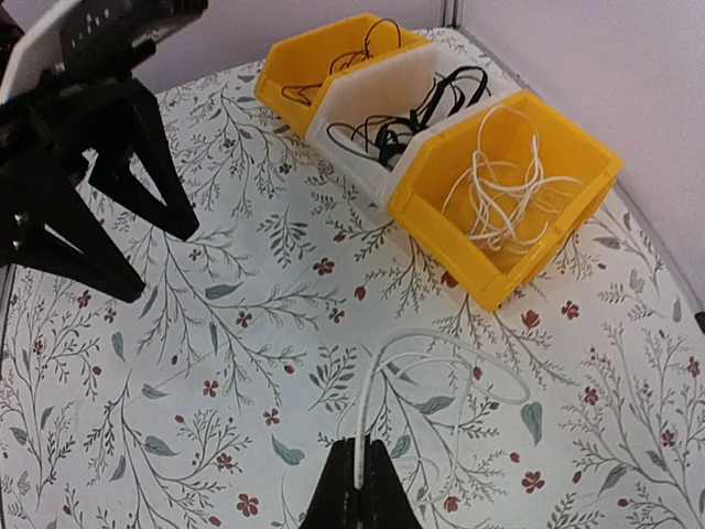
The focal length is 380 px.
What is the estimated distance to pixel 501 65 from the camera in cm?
49.6

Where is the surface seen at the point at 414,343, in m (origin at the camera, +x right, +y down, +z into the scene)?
(0.045, 0.061, 0.275)

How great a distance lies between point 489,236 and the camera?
29.6 cm

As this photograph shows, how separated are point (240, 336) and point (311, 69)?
0.331 meters

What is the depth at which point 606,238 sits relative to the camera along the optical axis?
31.1 cm

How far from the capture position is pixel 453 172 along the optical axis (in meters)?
0.305

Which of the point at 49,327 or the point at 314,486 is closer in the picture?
the point at 314,486

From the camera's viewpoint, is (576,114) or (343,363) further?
(576,114)

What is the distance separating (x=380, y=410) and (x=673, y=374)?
10.31 inches

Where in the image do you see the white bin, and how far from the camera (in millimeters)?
(375, 93), 353 millimeters

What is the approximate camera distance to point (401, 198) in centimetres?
29.2

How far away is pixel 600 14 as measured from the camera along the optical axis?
293mm

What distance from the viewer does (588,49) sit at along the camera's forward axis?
1.104ft

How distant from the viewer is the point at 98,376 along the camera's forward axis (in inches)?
10.61

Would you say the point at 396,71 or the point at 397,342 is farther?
the point at 396,71

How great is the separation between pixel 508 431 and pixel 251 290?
9.06 inches

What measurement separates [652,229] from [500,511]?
343mm

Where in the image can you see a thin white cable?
(419, 332)

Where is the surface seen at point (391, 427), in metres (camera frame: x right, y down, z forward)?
(0.026, 0.115, 0.244)
